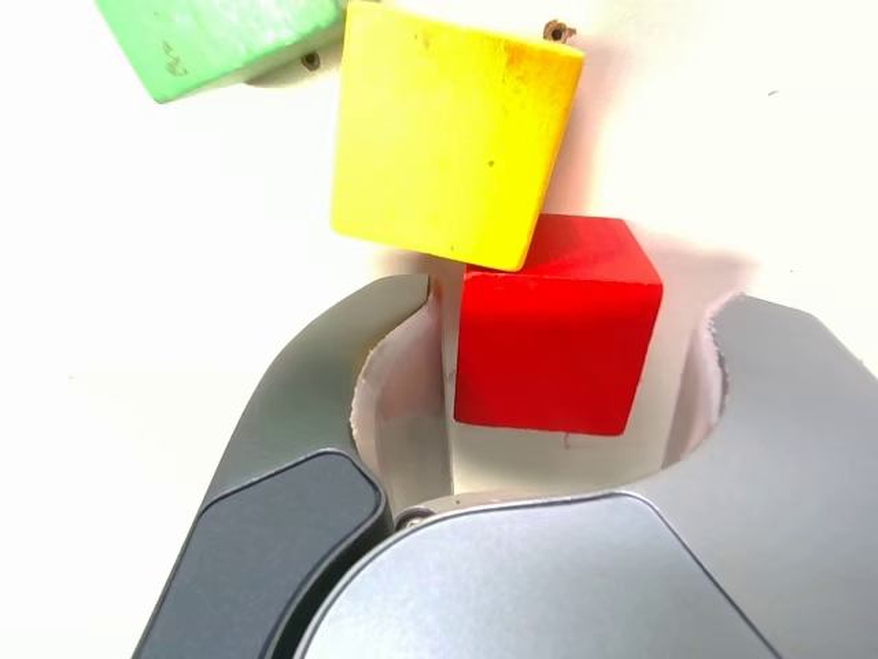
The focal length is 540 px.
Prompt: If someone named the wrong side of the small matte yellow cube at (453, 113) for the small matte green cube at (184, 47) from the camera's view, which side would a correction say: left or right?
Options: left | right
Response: left

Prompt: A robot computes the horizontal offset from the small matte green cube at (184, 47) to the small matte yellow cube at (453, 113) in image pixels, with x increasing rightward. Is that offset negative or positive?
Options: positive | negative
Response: positive

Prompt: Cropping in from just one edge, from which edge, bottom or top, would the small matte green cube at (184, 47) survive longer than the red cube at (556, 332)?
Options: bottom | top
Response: bottom

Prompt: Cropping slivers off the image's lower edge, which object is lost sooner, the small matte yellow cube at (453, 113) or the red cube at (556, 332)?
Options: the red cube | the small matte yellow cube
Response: the red cube

